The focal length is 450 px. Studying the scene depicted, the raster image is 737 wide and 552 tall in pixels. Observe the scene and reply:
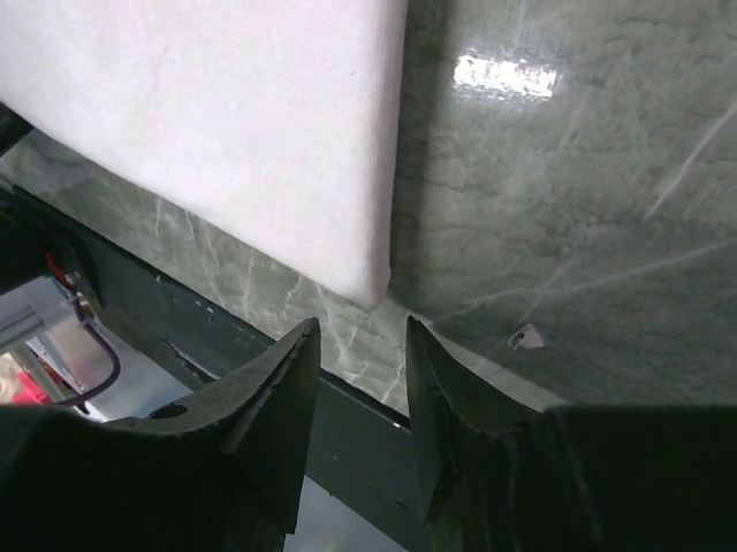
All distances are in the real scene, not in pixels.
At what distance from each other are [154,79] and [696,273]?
0.547ft

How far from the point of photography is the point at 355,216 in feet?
0.419

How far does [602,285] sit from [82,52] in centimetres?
19.4

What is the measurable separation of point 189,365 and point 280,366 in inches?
9.98

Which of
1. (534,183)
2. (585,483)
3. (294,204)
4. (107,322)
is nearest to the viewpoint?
(585,483)

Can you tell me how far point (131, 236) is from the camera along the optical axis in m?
0.284

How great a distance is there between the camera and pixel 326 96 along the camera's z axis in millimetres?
113

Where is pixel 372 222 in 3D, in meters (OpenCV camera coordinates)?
(-0.001, -0.014, 0.127)

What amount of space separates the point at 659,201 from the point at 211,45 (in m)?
0.123

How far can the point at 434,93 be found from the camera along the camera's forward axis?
0.355 ft

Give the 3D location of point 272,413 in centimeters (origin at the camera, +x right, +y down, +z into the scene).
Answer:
(-2.1, 2.7, 8.8)

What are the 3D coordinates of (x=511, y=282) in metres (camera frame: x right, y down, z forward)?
(0.037, 0.002, 0.124)

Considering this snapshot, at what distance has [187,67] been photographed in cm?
14.0

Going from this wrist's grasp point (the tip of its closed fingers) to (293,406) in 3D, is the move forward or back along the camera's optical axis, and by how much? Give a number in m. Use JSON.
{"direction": "back", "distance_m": 0.040}

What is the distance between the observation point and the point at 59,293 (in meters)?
0.500

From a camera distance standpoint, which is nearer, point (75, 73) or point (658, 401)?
point (658, 401)

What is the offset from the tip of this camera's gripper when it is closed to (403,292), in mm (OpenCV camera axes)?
(14, -12, 4)

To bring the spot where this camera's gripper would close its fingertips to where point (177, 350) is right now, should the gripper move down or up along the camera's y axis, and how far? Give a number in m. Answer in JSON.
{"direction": "down", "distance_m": 0.038}

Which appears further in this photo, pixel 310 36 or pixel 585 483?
pixel 310 36

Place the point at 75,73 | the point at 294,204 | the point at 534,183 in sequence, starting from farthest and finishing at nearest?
the point at 75,73
the point at 294,204
the point at 534,183

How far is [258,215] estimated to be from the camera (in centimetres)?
15.5

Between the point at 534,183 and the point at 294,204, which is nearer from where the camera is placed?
the point at 534,183

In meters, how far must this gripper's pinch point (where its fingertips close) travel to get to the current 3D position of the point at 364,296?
0.012

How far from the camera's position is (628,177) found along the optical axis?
9.2 cm

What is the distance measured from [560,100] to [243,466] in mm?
91

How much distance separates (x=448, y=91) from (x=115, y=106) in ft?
0.446

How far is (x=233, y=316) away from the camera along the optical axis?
0.831ft
